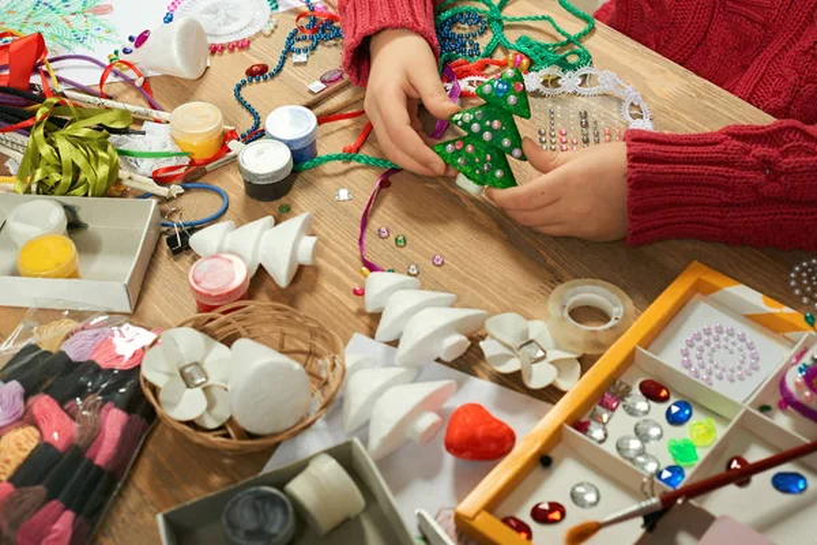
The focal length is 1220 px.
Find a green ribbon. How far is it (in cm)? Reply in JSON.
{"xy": [71, 151], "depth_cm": 81.5}
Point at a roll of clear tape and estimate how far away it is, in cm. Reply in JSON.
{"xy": [590, 299], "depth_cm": 77.7}
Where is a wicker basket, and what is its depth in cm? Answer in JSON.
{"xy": [282, 339], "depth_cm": 75.5}
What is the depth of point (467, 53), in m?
0.931
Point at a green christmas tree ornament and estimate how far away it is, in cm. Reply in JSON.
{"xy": [489, 135], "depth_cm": 79.1}
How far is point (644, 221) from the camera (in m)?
0.798
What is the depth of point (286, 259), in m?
0.774
